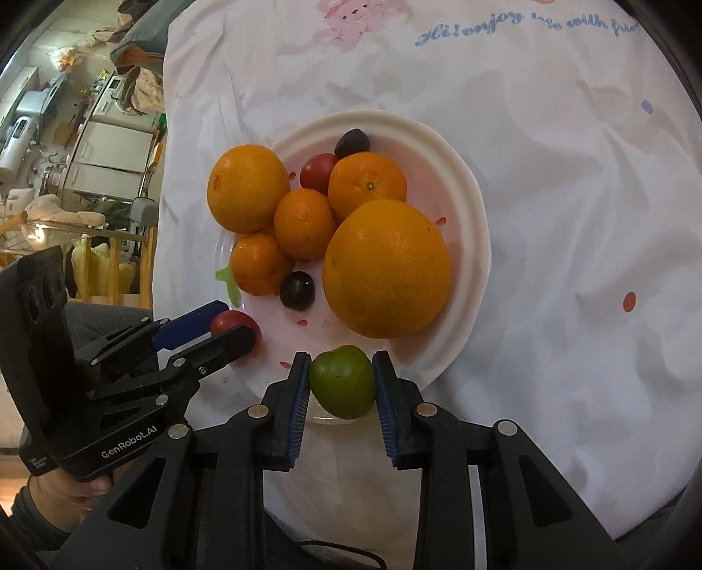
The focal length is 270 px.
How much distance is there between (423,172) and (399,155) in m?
0.020

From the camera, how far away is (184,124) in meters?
0.264

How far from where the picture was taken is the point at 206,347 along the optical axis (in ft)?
0.434

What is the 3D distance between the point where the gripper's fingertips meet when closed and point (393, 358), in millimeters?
29

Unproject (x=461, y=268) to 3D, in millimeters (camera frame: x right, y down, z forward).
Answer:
(56, -11, 116)

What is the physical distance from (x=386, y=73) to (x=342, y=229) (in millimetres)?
146

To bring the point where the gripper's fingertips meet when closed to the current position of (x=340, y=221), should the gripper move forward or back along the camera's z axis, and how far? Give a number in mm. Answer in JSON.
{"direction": "forward", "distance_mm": 22}

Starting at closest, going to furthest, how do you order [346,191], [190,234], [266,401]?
1. [266,401]
2. [346,191]
3. [190,234]

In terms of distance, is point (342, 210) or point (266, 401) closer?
point (266, 401)

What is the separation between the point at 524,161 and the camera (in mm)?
103

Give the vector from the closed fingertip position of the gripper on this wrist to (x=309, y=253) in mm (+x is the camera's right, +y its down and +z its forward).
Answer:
(-19, -59, 29)

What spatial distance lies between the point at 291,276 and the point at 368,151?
94mm

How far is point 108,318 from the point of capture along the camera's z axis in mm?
253

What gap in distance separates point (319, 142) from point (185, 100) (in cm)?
29.2

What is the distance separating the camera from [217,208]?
15.4cm

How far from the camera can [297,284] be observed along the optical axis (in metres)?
0.172

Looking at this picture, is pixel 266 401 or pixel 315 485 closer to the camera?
pixel 266 401

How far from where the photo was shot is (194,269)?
23.4 centimetres

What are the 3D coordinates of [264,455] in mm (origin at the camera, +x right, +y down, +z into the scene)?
(-22, 47, 65)

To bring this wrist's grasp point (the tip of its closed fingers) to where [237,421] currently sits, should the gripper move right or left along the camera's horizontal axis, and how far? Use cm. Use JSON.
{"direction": "left", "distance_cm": 3.3}

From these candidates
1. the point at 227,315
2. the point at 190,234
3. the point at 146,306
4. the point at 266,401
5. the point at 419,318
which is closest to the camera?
the point at 266,401

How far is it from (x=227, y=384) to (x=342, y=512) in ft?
0.438

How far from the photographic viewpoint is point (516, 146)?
104mm

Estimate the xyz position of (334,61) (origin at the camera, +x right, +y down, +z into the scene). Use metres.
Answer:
(-0.006, -0.211, 0.180)

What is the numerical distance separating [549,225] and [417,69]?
5.53 inches

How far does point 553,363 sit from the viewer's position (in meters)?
0.088

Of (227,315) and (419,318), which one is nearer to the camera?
(419,318)
